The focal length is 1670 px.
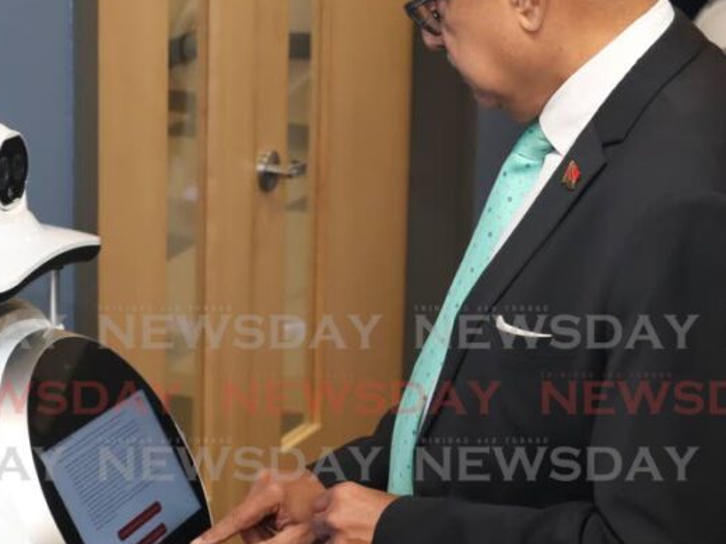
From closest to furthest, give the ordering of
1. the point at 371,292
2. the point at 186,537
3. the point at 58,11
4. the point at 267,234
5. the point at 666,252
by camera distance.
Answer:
the point at 666,252 → the point at 186,537 → the point at 58,11 → the point at 267,234 → the point at 371,292

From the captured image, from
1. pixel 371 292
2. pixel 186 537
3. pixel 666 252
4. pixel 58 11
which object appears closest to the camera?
pixel 666 252

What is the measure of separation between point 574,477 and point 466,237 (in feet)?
8.53

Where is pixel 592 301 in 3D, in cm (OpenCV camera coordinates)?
(19, 2, 140)

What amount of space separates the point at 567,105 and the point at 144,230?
1.46 m

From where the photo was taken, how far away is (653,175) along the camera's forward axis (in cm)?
141

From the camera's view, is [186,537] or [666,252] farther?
[186,537]

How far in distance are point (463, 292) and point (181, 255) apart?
1537mm

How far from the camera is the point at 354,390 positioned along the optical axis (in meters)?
3.90

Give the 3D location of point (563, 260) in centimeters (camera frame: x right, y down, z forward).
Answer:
(17, -1, 144)

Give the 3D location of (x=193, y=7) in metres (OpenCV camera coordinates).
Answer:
(-0.30, -0.47, 2.99)

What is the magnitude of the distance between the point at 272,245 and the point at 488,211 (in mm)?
1742

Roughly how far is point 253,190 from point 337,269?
19.8 inches

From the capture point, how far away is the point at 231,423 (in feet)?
10.9

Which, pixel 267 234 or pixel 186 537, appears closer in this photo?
pixel 186 537

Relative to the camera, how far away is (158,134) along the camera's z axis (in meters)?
2.87

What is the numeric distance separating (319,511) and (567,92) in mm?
448

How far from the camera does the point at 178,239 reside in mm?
3044

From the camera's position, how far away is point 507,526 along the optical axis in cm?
143

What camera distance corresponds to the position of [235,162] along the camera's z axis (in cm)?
315

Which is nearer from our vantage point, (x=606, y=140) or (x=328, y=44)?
(x=606, y=140)

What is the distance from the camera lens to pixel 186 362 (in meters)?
3.16

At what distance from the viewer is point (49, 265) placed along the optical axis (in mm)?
1603
